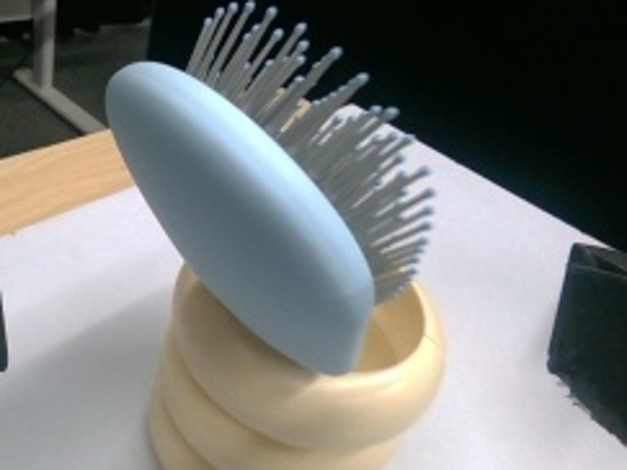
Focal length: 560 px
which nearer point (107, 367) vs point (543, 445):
point (107, 367)
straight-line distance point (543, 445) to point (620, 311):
27.0 centimeters
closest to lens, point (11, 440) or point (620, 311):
point (620, 311)
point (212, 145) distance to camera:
8.9 centimeters
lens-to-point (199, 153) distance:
9.0 centimeters
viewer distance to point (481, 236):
46.9 centimeters
